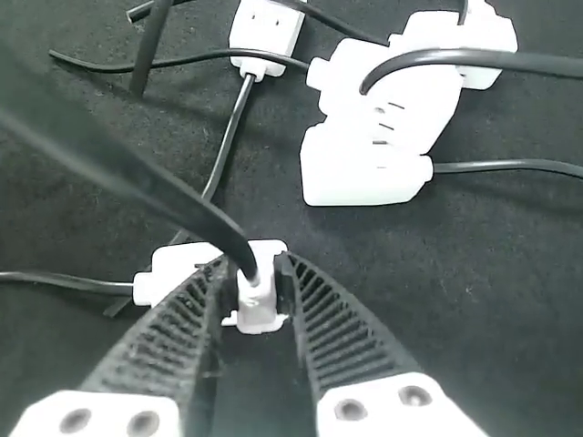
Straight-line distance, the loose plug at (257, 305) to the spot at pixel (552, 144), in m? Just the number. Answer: 0.168
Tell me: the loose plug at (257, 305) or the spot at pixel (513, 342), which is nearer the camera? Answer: loose plug at (257, 305)
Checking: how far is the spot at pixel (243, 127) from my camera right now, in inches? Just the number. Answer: 7.7
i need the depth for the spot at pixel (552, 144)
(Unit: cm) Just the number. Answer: 20.1
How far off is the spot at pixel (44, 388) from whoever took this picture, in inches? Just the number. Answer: 5.9
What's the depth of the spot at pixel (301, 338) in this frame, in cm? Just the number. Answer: 9.6
